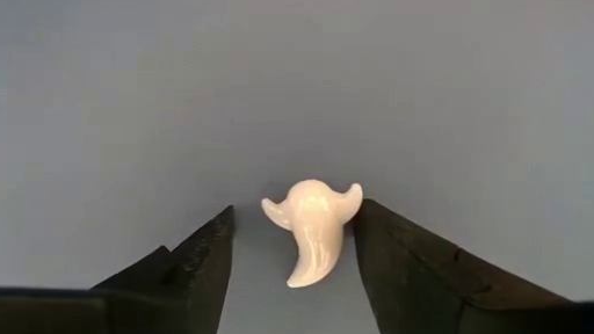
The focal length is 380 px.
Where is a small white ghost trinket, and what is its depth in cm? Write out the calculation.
Position in the image: (316, 210)
Endpoints: (306, 180), (333, 265)
Span in the image = √((333 - 306)² + (265 - 180)²) = 89 px
Actual span ≈ 2.4 cm
Depth = focal length · actual span / span in the image = 380 · 2.4 / 89 = 10.2 cm
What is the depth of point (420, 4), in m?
0.103
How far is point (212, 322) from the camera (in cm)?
7.9
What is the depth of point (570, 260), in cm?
11.0
